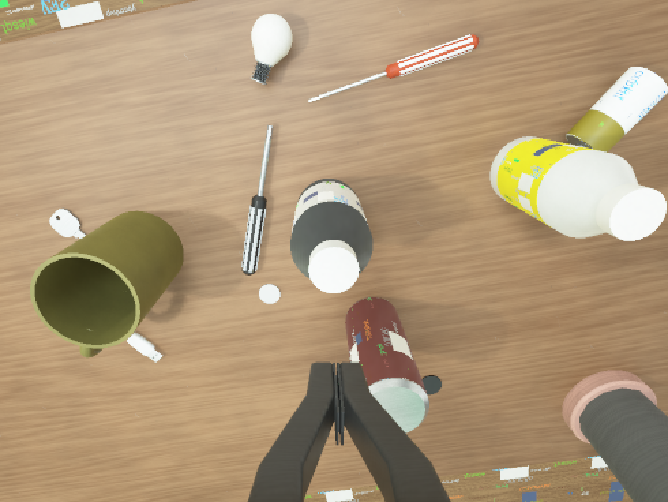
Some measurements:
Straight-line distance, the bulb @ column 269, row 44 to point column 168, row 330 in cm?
28 cm
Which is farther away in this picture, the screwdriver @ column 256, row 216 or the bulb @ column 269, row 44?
the screwdriver
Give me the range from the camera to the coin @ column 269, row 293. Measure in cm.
40 cm
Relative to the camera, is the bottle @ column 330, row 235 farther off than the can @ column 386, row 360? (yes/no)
no
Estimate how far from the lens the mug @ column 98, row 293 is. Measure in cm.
35 cm
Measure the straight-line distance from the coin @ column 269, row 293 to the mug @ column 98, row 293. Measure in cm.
15 cm
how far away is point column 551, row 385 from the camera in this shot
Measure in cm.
46 cm
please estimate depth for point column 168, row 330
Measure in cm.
41 cm
